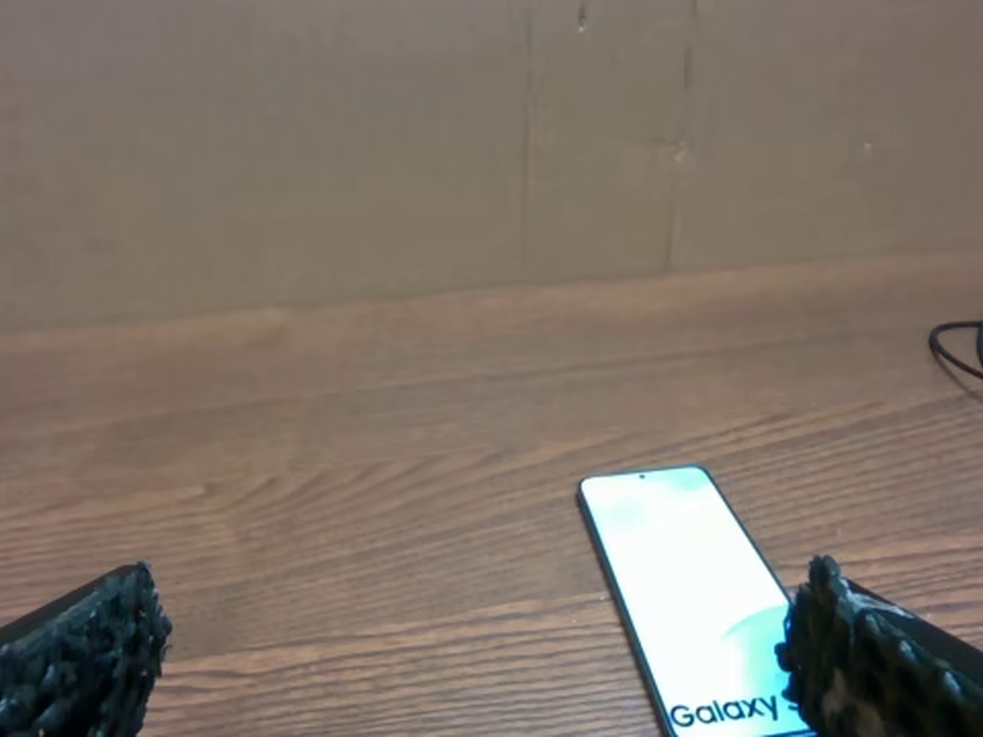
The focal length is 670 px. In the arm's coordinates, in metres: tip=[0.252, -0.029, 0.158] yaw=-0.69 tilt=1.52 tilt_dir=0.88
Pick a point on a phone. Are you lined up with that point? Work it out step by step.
Phone: pixel (699, 592)
Spot straight below the gripper: below the picture
Offset right in the picture ≈ 0.096 m
Offset up in the picture ≈ 0.148 m
Picture right, in the arm's axes = (cos(yaw), sin(yaw)) = (cos(-0.69), sin(-0.69)) = (0.771, -0.637)
Picture up, in the arm's axes = (-sin(yaw), cos(yaw)) = (0.637, 0.771)
Move = offset right × picture right + offset up × picture up = 0.096 × (0.771, -0.637) + 0.148 × (0.637, 0.771) = (0.168, 0.053) m
New position = tip + move = (0.252, -0.029) + (0.168, 0.053) = (0.420, 0.024) m
Length of the move = √(0.168² + 0.053²) = 0.176 m
Lined up (within 0.02 m)? 0.176 ≥ 0.02, so no
